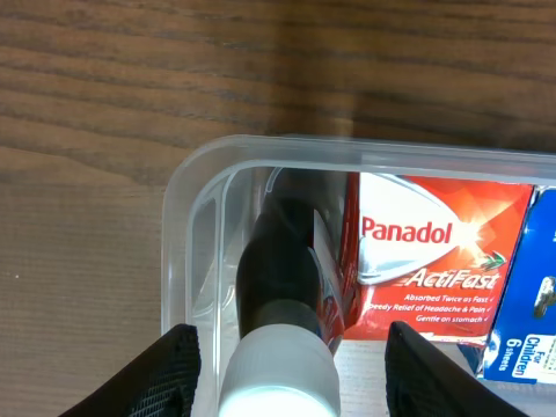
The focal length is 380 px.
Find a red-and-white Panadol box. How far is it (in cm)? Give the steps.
Location: (432, 231)
Edge pixels: (342, 254), (508, 266)
Size in pixels = sqrt((508 - 342)^2 + (266 - 254)^2) = 166 px
Physical size: about 7.0 cm
Depth = focal length * physical size / size in pixels = 380 * 7.0 / 166 = 16.0 cm
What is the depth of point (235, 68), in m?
0.174
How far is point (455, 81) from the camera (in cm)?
17.2
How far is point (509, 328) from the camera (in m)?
0.172
